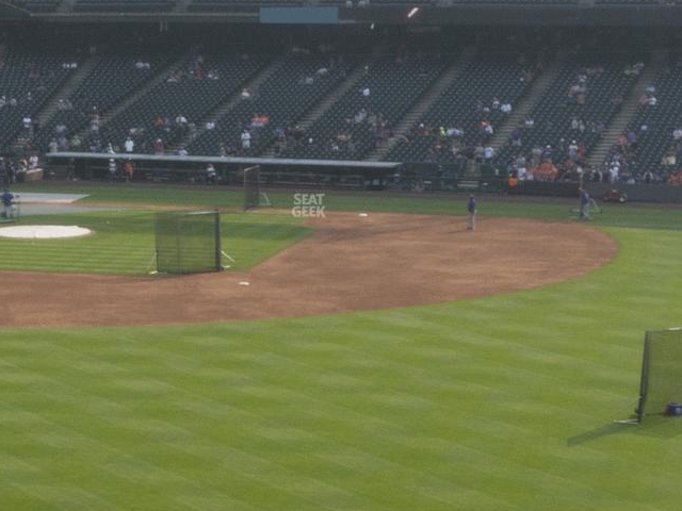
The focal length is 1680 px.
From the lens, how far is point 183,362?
130 ft

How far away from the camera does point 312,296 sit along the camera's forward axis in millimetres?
48756

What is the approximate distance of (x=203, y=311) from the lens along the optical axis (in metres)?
46.2

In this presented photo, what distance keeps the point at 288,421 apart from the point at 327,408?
1356 mm

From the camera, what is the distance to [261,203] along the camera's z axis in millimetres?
70482

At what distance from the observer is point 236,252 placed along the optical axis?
56439 mm

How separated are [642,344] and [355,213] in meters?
26.4

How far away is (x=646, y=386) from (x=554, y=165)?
4082 centimetres

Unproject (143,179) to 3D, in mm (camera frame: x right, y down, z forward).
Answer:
(-9243, -3561, 78312)

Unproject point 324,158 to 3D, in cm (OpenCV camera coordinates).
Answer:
(-87, -447, 7819)

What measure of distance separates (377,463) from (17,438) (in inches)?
275

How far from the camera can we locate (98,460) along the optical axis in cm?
3105

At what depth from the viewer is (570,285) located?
50959 mm

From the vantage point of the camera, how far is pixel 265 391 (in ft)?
121

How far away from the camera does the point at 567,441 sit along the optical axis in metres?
33.2

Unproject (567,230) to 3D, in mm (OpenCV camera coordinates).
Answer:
(7952, -913, 63376)

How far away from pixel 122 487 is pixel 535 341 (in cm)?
1577
